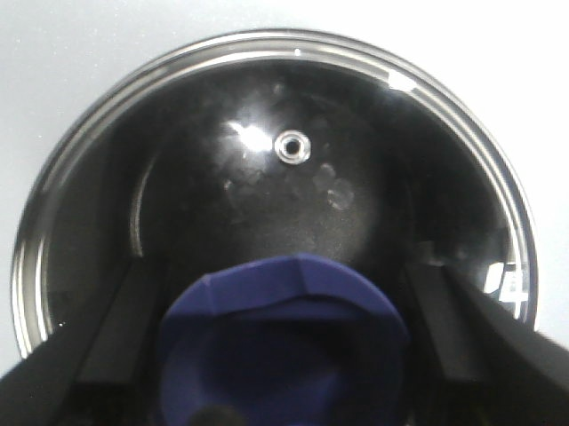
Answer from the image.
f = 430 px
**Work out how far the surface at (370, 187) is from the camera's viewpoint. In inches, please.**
9 in.

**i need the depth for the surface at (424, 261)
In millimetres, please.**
211 mm.

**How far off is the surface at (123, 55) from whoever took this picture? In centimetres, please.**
21 cm.

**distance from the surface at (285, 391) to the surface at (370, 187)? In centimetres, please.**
14 cm.

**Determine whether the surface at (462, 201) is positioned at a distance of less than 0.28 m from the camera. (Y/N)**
Y.

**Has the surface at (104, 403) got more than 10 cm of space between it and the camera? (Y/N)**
N.

